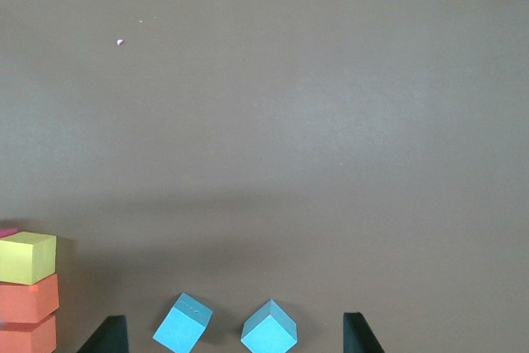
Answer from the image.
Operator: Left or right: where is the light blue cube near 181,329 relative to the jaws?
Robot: left
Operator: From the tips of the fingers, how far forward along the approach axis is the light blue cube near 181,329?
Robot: approximately 36.2 cm
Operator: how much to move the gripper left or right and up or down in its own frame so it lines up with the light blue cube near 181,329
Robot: left 10.4 cm, down 20.0 cm
